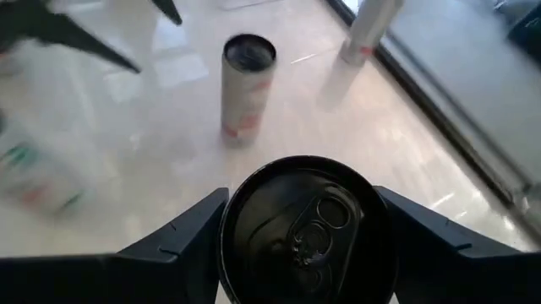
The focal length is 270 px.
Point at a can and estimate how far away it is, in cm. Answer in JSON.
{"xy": [248, 57], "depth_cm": 27.5}
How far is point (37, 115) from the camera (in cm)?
36.6
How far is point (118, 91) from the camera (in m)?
0.405
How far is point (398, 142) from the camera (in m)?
0.464
